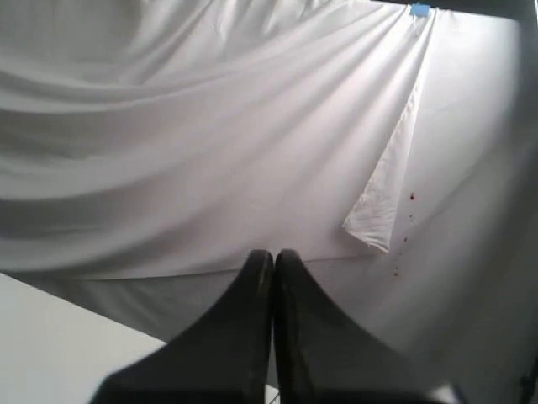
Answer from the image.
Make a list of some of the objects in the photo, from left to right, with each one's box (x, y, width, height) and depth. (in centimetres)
1. white fabric sheet: [0, 0, 435, 278], 140.7 cm
2. white fabric sheet: [24, 12, 514, 392], 123.9 cm

